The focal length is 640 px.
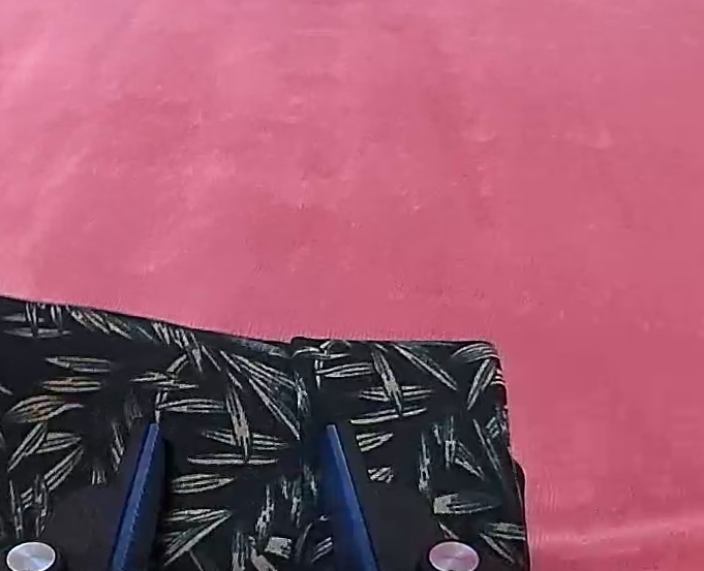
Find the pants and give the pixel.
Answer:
[38,410]

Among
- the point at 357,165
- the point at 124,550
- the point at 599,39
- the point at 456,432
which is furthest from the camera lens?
the point at 599,39

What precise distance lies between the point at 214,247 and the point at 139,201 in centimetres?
3.5

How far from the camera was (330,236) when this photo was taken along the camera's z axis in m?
0.192

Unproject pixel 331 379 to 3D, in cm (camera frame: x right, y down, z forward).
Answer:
(-0.4, 2.1, 14.3)

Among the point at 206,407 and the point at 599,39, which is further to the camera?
the point at 599,39

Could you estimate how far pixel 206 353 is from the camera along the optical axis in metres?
0.149

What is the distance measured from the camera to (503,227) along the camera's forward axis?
0.198 meters

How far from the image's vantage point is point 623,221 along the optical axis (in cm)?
20.3

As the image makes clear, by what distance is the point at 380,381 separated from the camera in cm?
13.9

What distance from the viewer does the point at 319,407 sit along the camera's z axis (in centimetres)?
14.0

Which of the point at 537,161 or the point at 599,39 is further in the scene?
the point at 599,39

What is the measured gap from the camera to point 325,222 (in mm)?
197

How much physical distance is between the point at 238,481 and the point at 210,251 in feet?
0.261

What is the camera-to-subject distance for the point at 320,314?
17.3 cm

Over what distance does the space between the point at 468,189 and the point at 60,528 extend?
164 mm

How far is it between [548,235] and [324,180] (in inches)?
2.96

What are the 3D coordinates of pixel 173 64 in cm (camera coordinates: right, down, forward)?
(-7.6, -9.7, 26.0)
